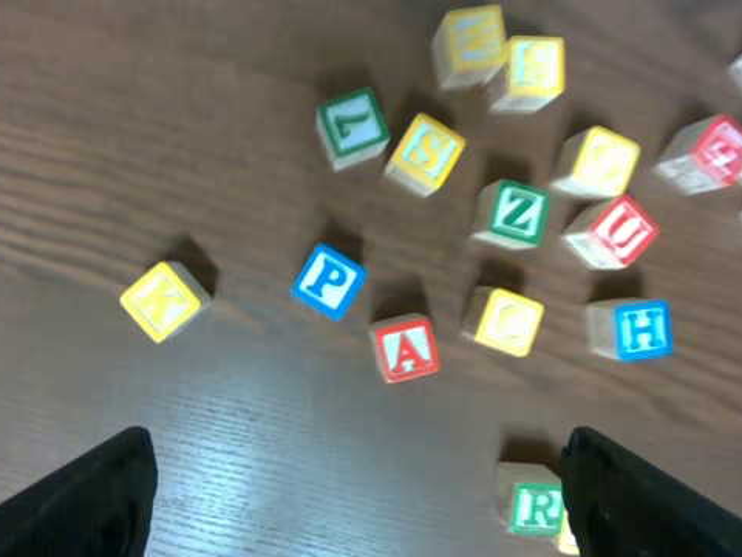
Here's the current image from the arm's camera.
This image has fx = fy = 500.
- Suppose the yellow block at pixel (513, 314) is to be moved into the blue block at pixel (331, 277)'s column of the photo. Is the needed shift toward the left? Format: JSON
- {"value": "yes"}
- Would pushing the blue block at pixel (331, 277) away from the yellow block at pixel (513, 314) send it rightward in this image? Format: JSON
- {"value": "no"}
